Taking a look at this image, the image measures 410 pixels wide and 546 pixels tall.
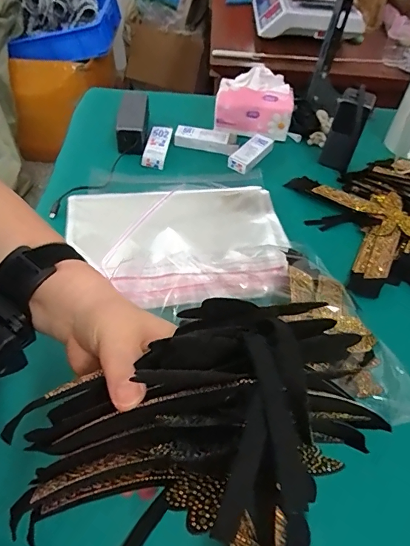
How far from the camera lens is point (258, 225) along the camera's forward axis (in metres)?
0.67

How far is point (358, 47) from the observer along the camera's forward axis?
1220mm

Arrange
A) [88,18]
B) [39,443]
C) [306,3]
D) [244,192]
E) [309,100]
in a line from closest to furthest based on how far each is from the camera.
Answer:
[39,443] < [244,192] < [309,100] < [306,3] < [88,18]

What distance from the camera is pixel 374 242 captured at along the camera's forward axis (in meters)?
0.63

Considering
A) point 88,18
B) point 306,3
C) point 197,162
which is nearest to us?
point 197,162

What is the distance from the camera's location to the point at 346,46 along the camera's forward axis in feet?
4.02

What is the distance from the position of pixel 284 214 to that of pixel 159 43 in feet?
5.25

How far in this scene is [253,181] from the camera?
0.73m

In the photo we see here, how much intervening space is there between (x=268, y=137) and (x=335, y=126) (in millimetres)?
136

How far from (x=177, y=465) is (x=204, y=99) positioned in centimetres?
87.7

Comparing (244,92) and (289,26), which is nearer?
(244,92)

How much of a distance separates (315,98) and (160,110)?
35.2 cm

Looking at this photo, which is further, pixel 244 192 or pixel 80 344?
pixel 244 192

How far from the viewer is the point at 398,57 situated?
113.0 centimetres

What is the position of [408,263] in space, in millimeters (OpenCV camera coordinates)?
(304, -14, 613)

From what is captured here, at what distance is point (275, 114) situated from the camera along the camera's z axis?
77.6 cm

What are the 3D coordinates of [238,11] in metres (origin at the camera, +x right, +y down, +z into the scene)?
(0.108, -0.836, 1.309)

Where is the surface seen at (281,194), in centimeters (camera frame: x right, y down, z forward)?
(13.5, -13.7, 71.7)

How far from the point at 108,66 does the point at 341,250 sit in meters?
1.55

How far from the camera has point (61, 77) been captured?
5.293ft

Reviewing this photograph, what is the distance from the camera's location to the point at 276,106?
2.527 feet

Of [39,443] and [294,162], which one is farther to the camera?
[294,162]

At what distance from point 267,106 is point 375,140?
287mm
